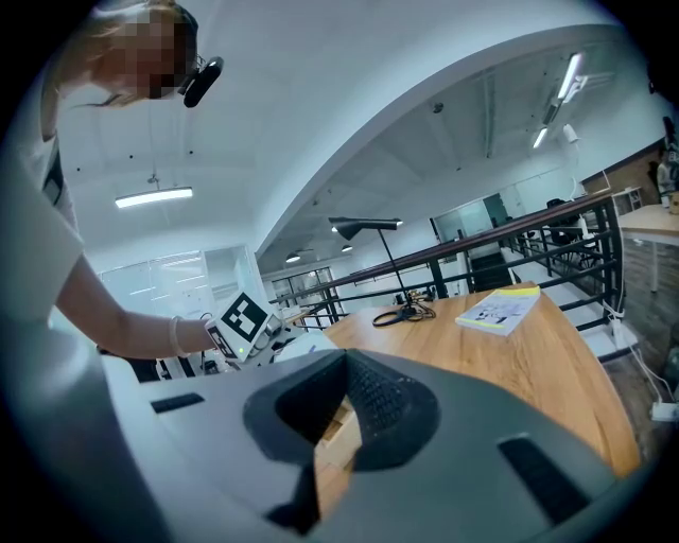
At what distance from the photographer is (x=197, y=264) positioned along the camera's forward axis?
242.2cm

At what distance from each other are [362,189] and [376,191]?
67.1 centimetres

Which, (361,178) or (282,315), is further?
(361,178)

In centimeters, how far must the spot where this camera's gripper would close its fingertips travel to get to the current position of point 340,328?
77.8

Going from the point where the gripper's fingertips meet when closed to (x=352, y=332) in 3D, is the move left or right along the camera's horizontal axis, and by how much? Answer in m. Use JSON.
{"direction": "right", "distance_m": 0.041}

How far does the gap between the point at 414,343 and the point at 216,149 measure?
3.510 meters

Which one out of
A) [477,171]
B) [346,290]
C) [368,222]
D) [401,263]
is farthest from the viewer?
[346,290]

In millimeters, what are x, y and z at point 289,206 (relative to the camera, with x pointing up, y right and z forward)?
(858, -757, 1997)

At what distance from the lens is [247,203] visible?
3.129 m

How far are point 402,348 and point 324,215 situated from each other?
5.083 meters

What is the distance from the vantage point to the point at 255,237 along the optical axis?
3.154 meters

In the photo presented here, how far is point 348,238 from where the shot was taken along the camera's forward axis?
0.732 m

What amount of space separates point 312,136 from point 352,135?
0.650 meters

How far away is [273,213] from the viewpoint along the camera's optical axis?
7.782ft

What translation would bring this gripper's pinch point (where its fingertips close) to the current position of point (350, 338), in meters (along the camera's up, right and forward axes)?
(-0.242, 0.029, 0.549)

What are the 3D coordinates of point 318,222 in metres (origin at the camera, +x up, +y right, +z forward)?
(1.621, -0.901, 5.227)

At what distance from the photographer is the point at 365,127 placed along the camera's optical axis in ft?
3.405

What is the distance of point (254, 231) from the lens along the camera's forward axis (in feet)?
10.496

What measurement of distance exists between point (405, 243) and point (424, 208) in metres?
1.532

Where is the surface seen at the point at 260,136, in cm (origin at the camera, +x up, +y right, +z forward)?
(225.3, -143.0, 203.3)

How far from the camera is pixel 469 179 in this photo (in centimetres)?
415.0

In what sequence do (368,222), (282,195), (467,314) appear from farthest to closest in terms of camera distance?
(282,195), (368,222), (467,314)

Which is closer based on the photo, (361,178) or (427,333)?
(427,333)

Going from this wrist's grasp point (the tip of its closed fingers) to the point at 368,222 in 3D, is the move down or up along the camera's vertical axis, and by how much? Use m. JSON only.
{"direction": "up", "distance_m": 0.269}

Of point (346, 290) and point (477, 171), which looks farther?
point (346, 290)

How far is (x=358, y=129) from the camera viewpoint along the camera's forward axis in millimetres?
1059

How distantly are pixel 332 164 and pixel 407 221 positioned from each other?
5.235 m
